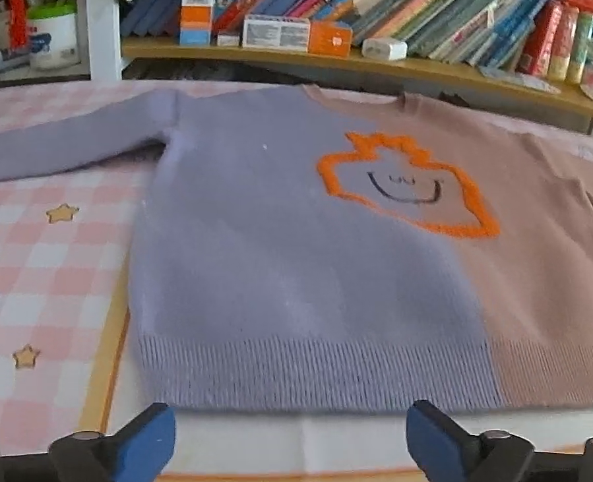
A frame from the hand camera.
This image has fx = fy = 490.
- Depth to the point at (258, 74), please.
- approx. 773 millimetres
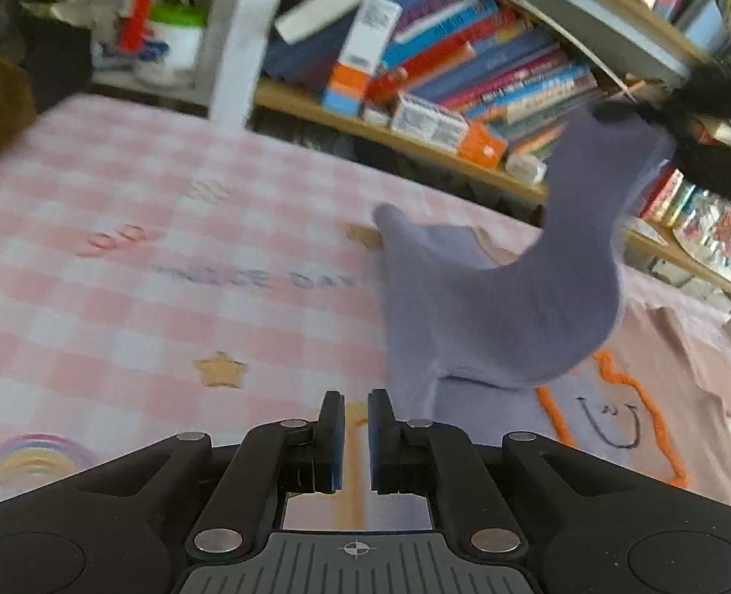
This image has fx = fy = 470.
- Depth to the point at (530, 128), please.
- approx. 595 millimetres
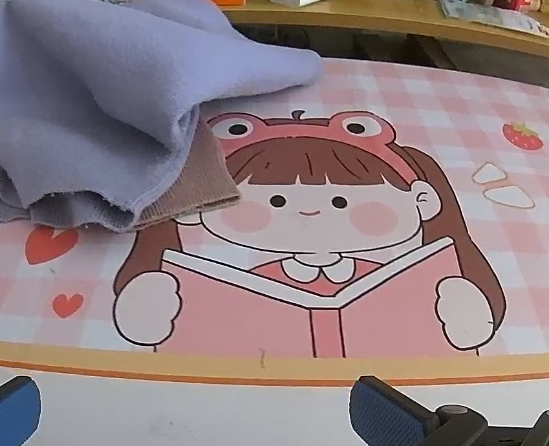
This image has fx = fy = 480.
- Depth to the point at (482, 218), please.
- approx. 284 millimetres
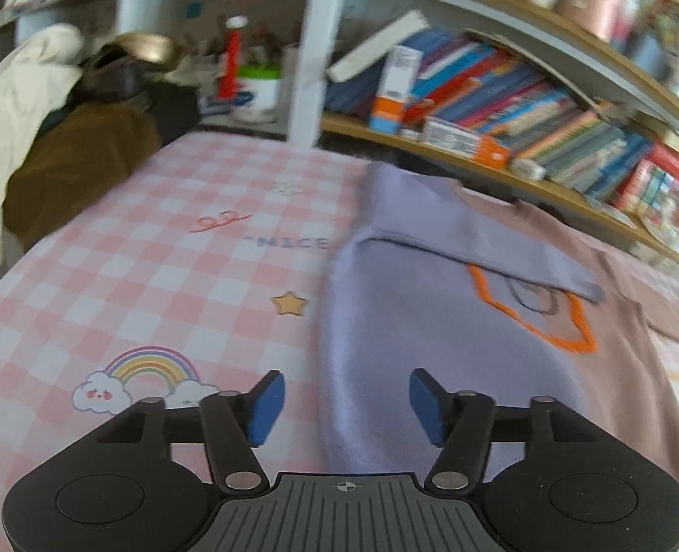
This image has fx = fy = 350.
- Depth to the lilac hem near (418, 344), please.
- approx. 232 millimetres
